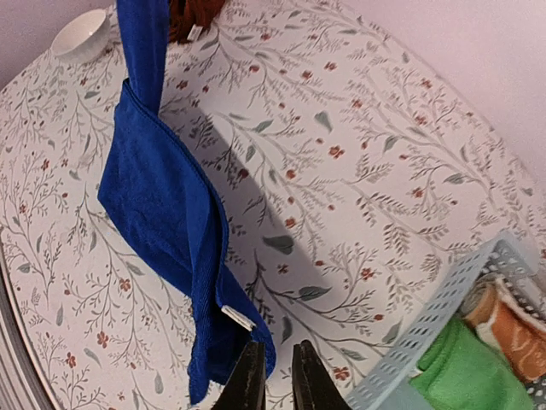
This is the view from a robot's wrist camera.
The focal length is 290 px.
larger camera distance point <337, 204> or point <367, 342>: point <337, 204>
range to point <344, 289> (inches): 11
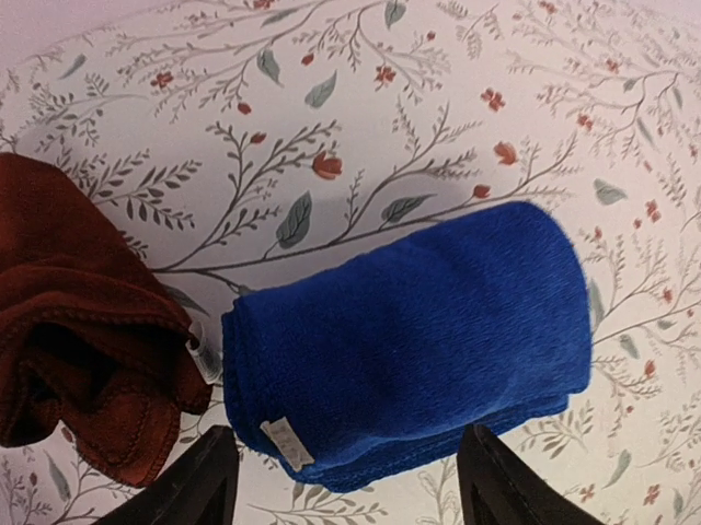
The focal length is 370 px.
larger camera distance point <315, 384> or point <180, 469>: point <315, 384>
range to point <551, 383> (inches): 5
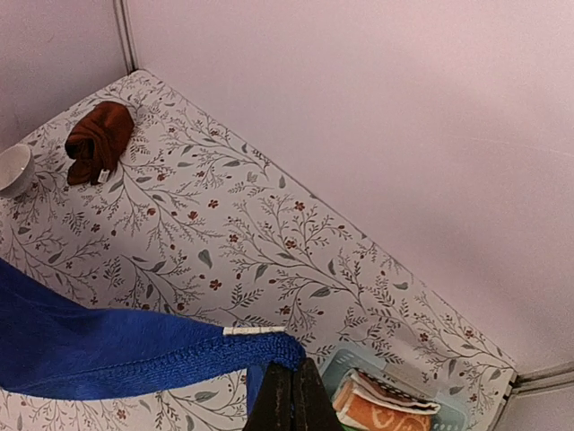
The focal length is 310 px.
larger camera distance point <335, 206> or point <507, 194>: point <335, 206>
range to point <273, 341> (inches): 4
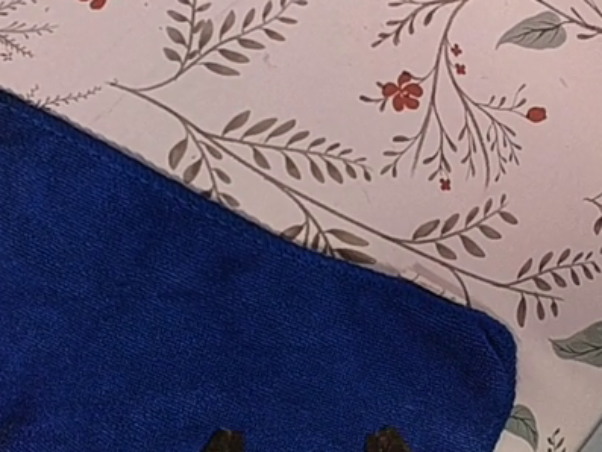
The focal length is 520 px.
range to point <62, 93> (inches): 6
